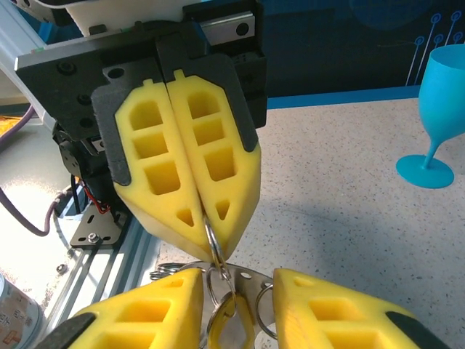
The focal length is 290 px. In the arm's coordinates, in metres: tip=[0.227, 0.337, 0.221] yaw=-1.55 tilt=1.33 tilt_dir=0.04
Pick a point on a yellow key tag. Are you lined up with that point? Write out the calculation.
Yellow key tag: at (228, 332)
Where the gripper would land if lowered straight down: (240, 299)
Offset right in the image: about -0.005 m
Offset up in the image: about -0.007 m
Image right, in the arm's axes = (cos(yaw), sin(yaw)) = (cos(-1.55), sin(-1.55)) = (0.021, -1.000)
Image up, in the arm's axes = (-sin(yaw), cos(yaw)) = (1.000, 0.021)
Move = offset right * image right + offset up * image up = -0.005 * (0.021, -1.000) + (-0.007) * (1.000, 0.021) = (-0.007, 0.005) m
New position = tip + move = (0.227, 0.337) + (-0.007, 0.005) = (0.220, 0.342) m
Distance to move = sqrt((-0.007)^2 + 0.005^2) = 0.009 m
Lined up (within 0.02 m)? 0.009 < 0.02, so yes
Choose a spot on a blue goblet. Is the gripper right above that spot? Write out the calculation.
Blue goblet: at (441, 98)
Where the gripper would land if lowered straight down: (240, 299)
Offset right in the image: about 0.227 m
Offset up in the image: about 0.250 m
Image right, in the arm's axes = (cos(yaw), sin(yaw)) = (cos(-1.55), sin(-1.55)) = (0.021, -1.000)
Image up, in the arm's axes = (-sin(yaw), cos(yaw)) = (1.000, 0.021)
Move = offset right * image right + offset up * image up = 0.227 * (0.021, -1.000) + 0.250 * (1.000, 0.021) = (0.255, -0.222) m
New position = tip + move = (0.227, 0.337) + (0.255, -0.222) = (0.482, 0.115) m
Distance to move = sqrt(0.255^2 + (-0.222)^2) = 0.338 m
Lined up (within 0.02 m)? 0.338 >= 0.02, so no
